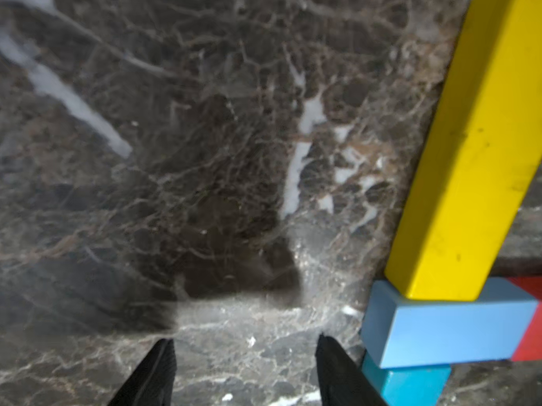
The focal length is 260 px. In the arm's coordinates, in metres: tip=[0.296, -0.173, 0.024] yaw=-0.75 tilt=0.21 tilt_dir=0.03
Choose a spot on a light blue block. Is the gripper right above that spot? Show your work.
Light blue block: pixel (414, 332)
Going straight down, the gripper lands at: (238, 327)
Offset right in the picture ~ 0.062 m
Offset up in the picture ~ 0.003 m
Picture right, in the arm's axes = (cos(yaw), sin(yaw)) = (cos(-0.75), sin(-0.75)) = (0.732, -0.682)
Picture up, in the arm's axes = (-sin(yaw), cos(yaw)) = (0.682, 0.732)
Move = offset right * picture right + offset up * picture up = 0.062 * (0.732, -0.682) + 0.003 * (0.682, 0.732) = (0.047, -0.040) m
New position = tip + move = (0.296, -0.173) + (0.047, -0.040) = (0.343, -0.213) m
Length of the move = sqrt(0.047**2 + (-0.040)**2) = 0.062 m
Lined up (within 0.02 m)? 0.062 >= 0.02, so no
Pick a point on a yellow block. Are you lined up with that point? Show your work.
Yellow block: pixel (534, 23)
Going straight down, the gripper lands at: (238, 327)
Offset right in the picture ~ 0.075 m
Offset up in the picture ~ 0.096 m
Picture right, in the arm's axes = (cos(yaw), sin(yaw)) = (cos(-0.75), sin(-0.75)) = (0.732, -0.682)
Picture up, in the arm's axes = (-sin(yaw), cos(yaw)) = (0.682, 0.732)
Move = offset right * picture right + offset up * picture up = 0.075 * (0.732, -0.682) + 0.096 * (0.682, 0.732) = (0.120, 0.019) m
New position = tip + move = (0.296, -0.173) + (0.120, 0.019) = (0.416, -0.154) m
Length of the move = sqrt(0.120**2 + 0.019**2) = 0.121 m
Lined up (within 0.02 m)? 0.121 >= 0.02, so no
